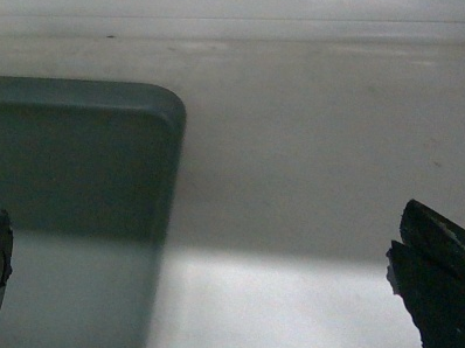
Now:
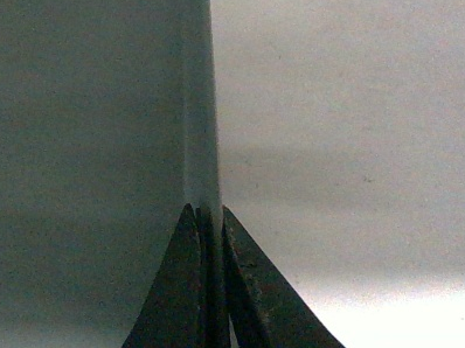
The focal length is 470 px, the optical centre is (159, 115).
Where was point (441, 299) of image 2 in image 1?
[294, 270]
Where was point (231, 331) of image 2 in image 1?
on the gripper
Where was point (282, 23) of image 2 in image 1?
[232, 111]
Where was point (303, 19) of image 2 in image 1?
[246, 110]
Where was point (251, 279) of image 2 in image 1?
on the gripper
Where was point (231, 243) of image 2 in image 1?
on the gripper
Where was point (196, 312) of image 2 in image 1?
on the gripper
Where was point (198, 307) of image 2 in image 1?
on the gripper
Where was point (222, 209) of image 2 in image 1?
on the gripper
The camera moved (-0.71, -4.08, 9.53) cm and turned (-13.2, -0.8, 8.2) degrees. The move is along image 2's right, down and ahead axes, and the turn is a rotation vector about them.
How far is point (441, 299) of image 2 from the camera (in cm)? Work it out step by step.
Same point in image 1: (294, 270)
Lens distortion: small
With the camera's turn undone = (294, 270) rotated by (13.2, 0.8, -8.2) degrees = (308, 137)
Parallax in y = 137 - 299 = -162 px
Pixels from centre = 137 - 115 = 22 px
Depth = (focal length * move down - pixels from centre * move ahead) / parallax = (470 * (-4.08) - 22 * 9.53) / (-162) = (-1917.6 - 209.66) / (-162) = -2127.26 / (-162) = 13.1 cm
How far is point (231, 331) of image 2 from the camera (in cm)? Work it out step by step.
Same point in image 1: it moves with the camera, so can't triangulate
Estimated depth ≈ 8.1 cm
